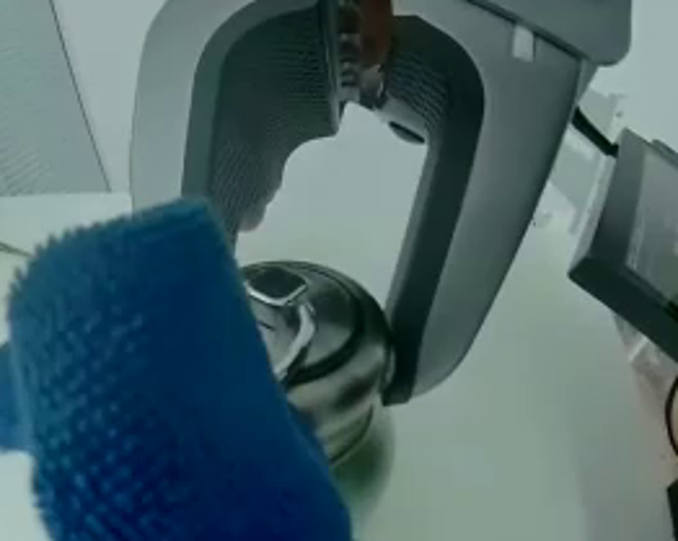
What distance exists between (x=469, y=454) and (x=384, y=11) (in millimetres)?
201

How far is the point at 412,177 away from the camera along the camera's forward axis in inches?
38.50

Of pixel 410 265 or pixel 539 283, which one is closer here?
pixel 410 265

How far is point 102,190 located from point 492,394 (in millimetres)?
1226

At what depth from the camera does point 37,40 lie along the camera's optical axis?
75.4 centimetres

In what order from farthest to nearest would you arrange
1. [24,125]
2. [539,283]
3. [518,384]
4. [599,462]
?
1. [24,125]
2. [539,283]
3. [518,384]
4. [599,462]

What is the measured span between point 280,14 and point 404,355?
9.2 cm

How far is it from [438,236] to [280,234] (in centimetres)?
27.3

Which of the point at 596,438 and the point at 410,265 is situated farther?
the point at 596,438

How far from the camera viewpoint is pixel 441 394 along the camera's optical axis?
0.748 ft

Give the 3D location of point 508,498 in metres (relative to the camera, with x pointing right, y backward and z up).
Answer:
(0.092, -0.178, -0.111)

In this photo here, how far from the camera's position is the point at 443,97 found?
10.1cm

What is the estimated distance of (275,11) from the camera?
0.307ft

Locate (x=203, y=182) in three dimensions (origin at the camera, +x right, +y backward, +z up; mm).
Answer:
(-35, -100, 24)

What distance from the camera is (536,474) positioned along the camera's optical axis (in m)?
0.189

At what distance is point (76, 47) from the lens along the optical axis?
0.838 metres

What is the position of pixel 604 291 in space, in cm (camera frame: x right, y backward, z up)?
(9.7, -13.6, -0.5)

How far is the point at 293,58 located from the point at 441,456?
0.633 feet

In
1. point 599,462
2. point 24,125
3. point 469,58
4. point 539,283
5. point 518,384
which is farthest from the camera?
point 24,125

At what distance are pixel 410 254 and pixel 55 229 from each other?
42.9cm

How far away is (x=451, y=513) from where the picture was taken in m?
0.170

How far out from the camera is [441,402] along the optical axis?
0.733 feet
